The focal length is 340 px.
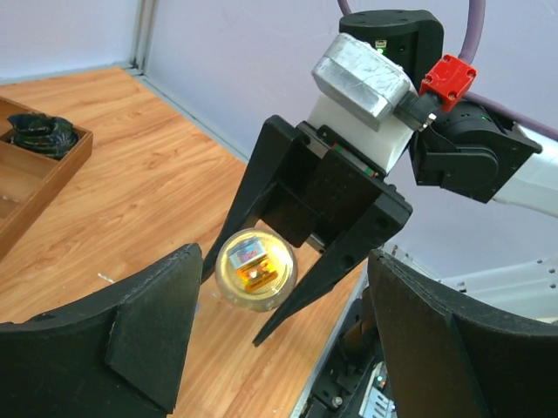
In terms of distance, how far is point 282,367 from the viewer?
46.4 centimetres

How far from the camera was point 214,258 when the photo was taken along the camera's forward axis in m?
0.22

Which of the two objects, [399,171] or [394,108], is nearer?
[394,108]

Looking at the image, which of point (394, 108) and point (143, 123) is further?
point (143, 123)

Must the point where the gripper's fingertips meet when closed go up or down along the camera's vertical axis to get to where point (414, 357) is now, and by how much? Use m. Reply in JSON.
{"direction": "down", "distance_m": 0.023}

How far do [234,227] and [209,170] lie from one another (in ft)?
1.57

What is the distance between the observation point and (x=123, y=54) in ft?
2.66

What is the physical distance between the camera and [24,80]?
631 millimetres

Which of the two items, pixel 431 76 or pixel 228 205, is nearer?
pixel 431 76

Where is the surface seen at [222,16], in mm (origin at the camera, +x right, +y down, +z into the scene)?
(-129, -409, 706)

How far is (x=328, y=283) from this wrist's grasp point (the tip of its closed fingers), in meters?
0.07

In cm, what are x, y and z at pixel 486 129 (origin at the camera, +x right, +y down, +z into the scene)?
(14.5, -6.0, 24.2)

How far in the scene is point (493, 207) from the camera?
24.98 inches

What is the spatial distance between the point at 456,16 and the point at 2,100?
0.71 metres

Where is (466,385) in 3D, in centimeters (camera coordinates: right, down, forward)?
(3.7, 3.5, 6.7)

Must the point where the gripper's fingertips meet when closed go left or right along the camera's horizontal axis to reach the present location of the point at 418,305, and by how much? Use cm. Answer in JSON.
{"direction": "right", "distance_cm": 3.7}

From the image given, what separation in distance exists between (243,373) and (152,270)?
1.237 feet

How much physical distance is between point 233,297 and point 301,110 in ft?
1.99

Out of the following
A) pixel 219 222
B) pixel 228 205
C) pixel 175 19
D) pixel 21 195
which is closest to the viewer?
pixel 21 195

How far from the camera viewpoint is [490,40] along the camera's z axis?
51.5 cm

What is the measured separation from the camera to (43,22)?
614mm

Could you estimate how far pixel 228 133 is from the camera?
831 millimetres

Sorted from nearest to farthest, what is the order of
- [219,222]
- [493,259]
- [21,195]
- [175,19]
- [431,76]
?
[431,76], [21,195], [219,222], [493,259], [175,19]

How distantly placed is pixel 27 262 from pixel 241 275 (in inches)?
15.03

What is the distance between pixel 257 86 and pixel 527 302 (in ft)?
2.04

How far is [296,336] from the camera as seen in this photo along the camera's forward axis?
1.659 ft

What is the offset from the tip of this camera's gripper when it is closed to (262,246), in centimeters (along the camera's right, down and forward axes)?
(-1.1, -0.1, 3.0)
